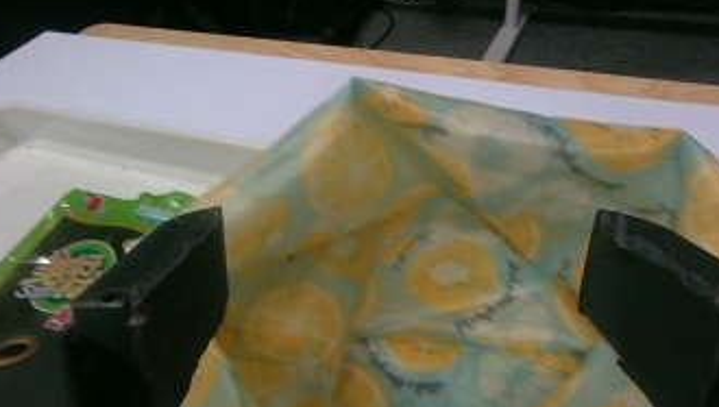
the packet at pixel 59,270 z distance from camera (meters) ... 0.283
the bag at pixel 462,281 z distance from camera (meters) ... 0.250
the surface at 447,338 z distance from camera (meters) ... 0.238
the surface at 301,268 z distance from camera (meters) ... 0.238
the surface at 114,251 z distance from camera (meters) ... 0.288
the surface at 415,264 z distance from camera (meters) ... 0.258
